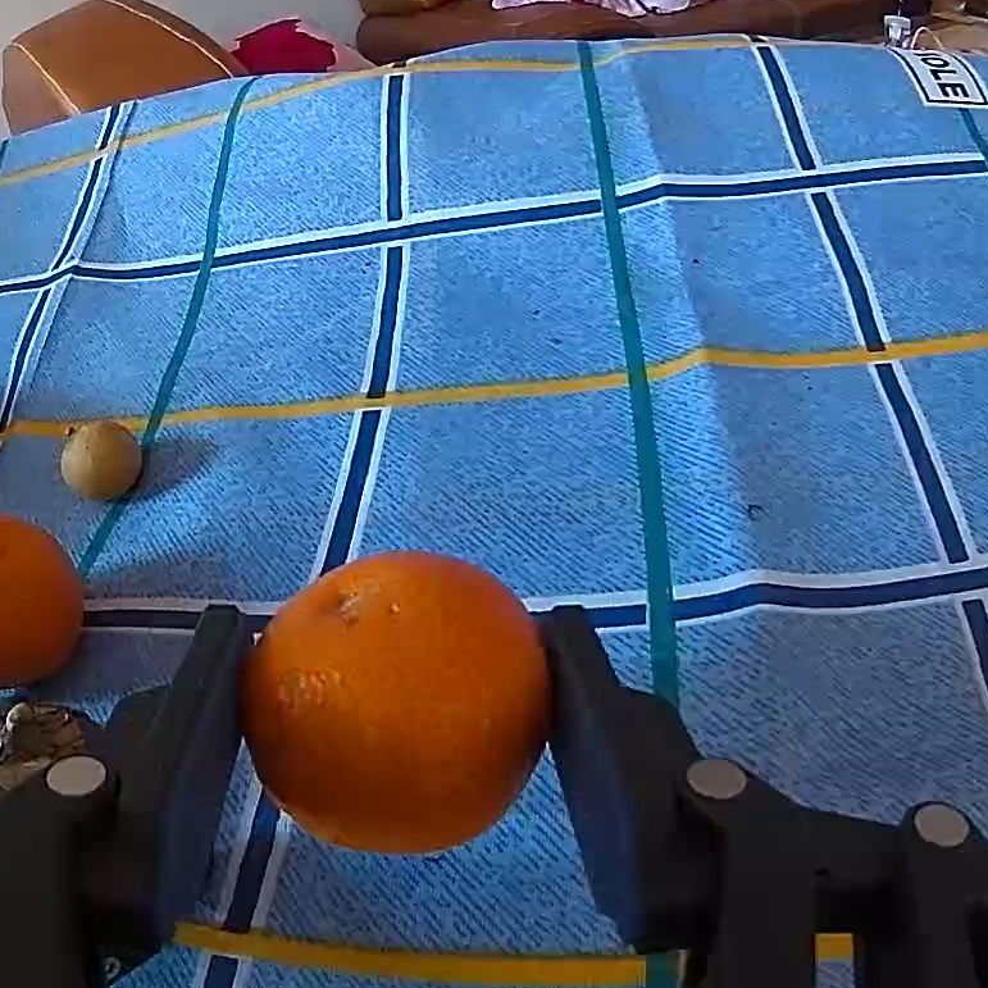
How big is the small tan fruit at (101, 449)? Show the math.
Physical span ≈ 2.4 cm
Opposite edges: (101, 422), (101, 500)
Span in pixels = 500 - 422 = 78 px
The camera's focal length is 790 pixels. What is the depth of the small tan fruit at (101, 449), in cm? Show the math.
Distance from the camera = focal length · physical span / span in pixels = 790 · 2.4 / 78 = 24.3 cm
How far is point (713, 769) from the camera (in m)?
0.075
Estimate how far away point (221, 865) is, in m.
0.137
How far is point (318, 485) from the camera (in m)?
0.219
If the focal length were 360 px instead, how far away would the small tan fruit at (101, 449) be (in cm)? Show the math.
Distance from the camera = focal length · physical span / span in pixels = 360 · 2.4 / 78 = 11.1 cm
